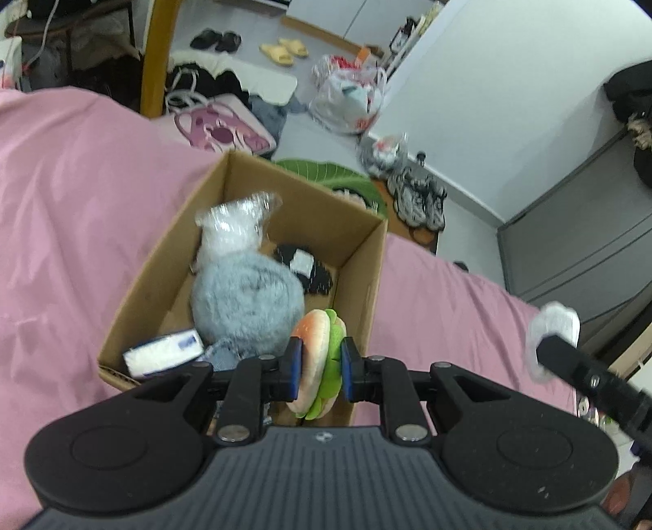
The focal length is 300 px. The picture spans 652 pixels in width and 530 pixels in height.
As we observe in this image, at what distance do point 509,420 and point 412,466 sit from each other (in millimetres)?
29

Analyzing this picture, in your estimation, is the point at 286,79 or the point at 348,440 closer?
the point at 348,440

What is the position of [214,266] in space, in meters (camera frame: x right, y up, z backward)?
(-0.076, 0.005, -0.206)

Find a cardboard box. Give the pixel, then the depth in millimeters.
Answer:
(361, 252), 273 millimeters

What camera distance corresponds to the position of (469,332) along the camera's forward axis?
1.215ft

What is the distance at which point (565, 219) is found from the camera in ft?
3.337

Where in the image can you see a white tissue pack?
[162, 353]

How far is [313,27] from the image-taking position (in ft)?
5.362

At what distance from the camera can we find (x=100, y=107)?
0.887 ft

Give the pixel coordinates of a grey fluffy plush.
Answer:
(249, 301)

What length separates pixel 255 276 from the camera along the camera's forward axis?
0.704 ft

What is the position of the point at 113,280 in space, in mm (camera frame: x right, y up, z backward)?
(-186, -6, -225)

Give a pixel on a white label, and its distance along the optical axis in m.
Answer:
[305,265], 0.282 m

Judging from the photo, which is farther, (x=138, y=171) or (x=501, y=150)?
(x=501, y=150)

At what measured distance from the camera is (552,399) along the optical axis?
1.246 feet

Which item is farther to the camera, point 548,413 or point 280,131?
point 280,131

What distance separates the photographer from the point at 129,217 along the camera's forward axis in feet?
0.829

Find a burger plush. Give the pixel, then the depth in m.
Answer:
(313, 338), 0.136 m

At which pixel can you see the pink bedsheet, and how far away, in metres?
(82, 203), 0.232 metres

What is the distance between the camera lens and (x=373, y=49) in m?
1.261

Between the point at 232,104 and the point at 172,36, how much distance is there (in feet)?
1.206

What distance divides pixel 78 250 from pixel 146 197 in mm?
90

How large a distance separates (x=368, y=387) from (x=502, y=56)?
48.88 inches
